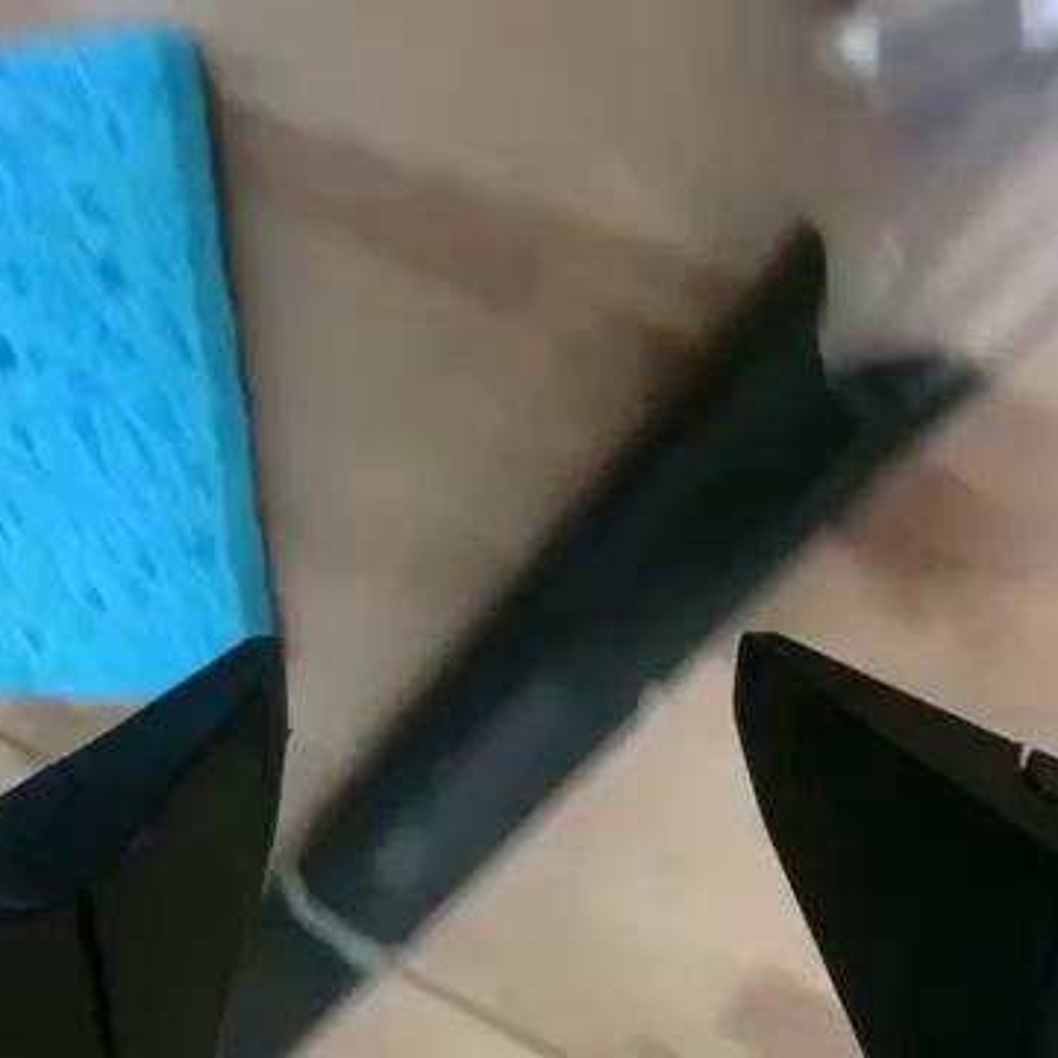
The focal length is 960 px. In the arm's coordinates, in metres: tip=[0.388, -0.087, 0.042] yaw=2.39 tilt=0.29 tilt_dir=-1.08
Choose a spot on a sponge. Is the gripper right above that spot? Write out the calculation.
Sponge: at (16, 163)
Going straight down, the gripper lands at: (589, 577)
Gap right in the picture ≈ -0.085 m
Gap up in the picture ≈ 0.062 m
Picture right, in the arm's axes = (cos(yaw), sin(yaw)) = (cos(2.39), sin(2.39)) = (-0.731, 0.683)
Picture up, in the arm's axes = (-sin(yaw), cos(yaw)) = (-0.683, -0.731)
Move = gap right × picture right + gap up × picture up = -0.085 × (-0.731, 0.683) + 0.062 × (-0.683, -0.731) = (0.020, -0.103) m
Goal = tip + move = (0.388, -0.087) + (0.020, -0.103) = (0.408, -0.190) m
Distance to move = √(0.020² + (-0.103)²) = 0.105 m
Lined up (within 0.02 m)? 0.105 ≥ 0.02, so no
